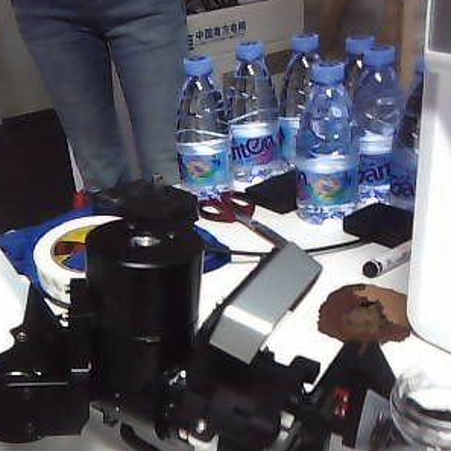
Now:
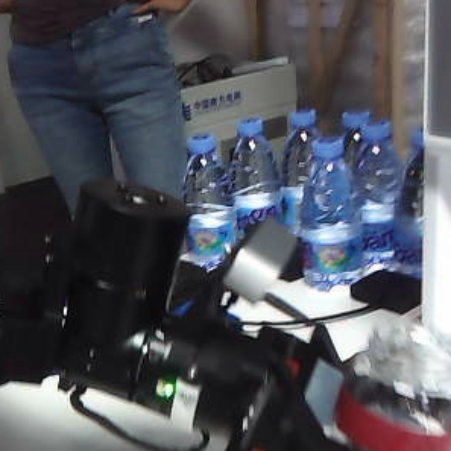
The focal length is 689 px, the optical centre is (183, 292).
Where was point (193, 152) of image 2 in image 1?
[189, 74]
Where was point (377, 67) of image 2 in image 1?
[388, 0]
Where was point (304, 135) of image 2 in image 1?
[305, 61]
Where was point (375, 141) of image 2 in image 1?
[378, 68]
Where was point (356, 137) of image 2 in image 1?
[358, 63]
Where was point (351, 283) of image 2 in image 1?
[344, 216]
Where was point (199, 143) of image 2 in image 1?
[195, 64]
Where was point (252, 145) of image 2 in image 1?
[251, 70]
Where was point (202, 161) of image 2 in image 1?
[198, 85]
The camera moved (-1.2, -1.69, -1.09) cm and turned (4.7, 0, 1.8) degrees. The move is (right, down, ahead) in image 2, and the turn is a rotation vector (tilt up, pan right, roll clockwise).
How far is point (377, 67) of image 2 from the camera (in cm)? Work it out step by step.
Same point in image 1: (388, 0)
Lens distortion: small
Corrected for the turn = (388, 0) rotated by (-4.7, 0, -1.8) degrees = (374, 59)
Parallax in y = 59 - 67 = -8 px, too small to triangulate
Depth by eye ~ 207.0 cm
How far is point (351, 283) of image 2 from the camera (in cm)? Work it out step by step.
Same point in image 1: (344, 216)
Lens distortion: small
Corrected for the turn = (344, 216) rotated by (-4.7, 0, -1.8) degrees = (341, 268)
Parallax in y = 268 - 283 = -15 px
Pixels from centre = 268 - 292 = -24 px
Depth = (focal length * move down - pixels from centre * move ahead) / parallax = (689 * (-1.69) - (-24) * (-1.09)) / (-15) = (-1164.41 - 26.16) / (-15) = -1190.57 / (-15) = 79.4 cm
